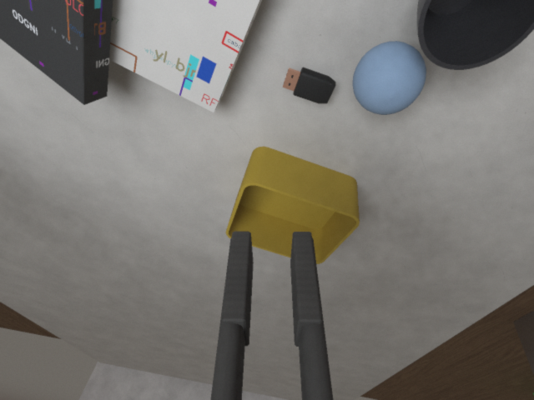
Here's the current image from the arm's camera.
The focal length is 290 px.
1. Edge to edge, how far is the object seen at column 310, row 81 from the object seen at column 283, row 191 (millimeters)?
60 millimeters
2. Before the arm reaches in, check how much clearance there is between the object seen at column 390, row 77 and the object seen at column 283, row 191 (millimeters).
78 millimeters
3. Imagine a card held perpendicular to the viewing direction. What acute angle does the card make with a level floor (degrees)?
49 degrees
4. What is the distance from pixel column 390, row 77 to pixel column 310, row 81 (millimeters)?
58 millimeters
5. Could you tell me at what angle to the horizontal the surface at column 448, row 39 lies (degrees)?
79 degrees
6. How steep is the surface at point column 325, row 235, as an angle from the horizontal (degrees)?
90 degrees
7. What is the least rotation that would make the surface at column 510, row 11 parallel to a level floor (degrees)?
80 degrees
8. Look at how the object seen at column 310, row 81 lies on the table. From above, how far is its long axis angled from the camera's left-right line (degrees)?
15 degrees
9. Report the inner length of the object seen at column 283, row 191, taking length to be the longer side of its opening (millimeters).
102 millimeters
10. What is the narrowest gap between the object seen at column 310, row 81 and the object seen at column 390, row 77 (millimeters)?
14 millimeters
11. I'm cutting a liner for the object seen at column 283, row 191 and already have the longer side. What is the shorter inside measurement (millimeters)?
87 millimeters
